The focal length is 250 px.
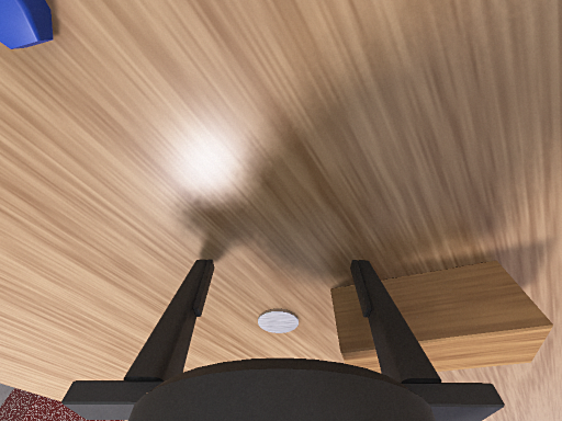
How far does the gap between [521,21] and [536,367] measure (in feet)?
0.813

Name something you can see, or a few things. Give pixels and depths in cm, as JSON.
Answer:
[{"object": "block", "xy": [450, 318], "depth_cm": 10.8}, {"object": "coin", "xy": [278, 320], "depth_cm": 15.5}]

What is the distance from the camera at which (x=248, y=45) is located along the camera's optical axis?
71 mm

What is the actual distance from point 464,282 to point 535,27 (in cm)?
9.8

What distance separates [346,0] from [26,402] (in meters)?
2.211

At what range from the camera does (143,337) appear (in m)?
0.175

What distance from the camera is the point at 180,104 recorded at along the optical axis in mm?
81

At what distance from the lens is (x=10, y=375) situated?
22.1 centimetres

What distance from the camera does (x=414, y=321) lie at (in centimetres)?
11.1

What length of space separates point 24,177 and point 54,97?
0.133 ft

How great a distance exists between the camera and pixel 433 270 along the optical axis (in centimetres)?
12.7

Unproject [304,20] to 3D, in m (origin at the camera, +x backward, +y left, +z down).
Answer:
(-0.068, -0.006, -0.051)

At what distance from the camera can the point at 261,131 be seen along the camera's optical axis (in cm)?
8.6

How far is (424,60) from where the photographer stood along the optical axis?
7.3 centimetres

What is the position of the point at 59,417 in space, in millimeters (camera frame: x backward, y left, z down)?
(-1383, 1216, 1137)
